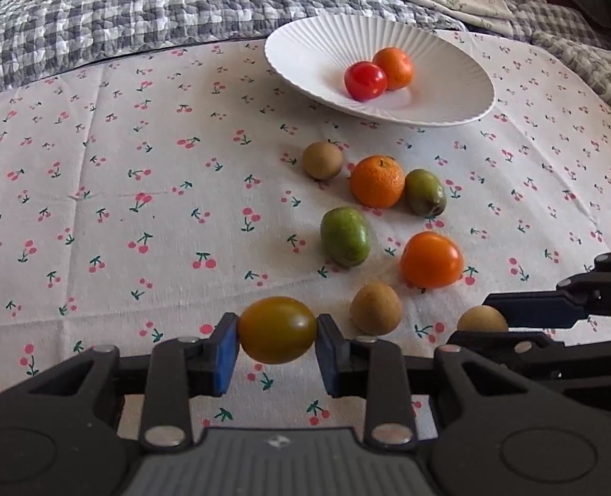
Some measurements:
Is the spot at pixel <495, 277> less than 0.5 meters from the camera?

yep

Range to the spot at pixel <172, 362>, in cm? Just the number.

9

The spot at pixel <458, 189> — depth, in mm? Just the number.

279

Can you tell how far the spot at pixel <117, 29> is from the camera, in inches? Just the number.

14

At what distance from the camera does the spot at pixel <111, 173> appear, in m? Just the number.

0.26

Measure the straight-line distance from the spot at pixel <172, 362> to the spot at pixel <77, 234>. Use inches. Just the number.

7

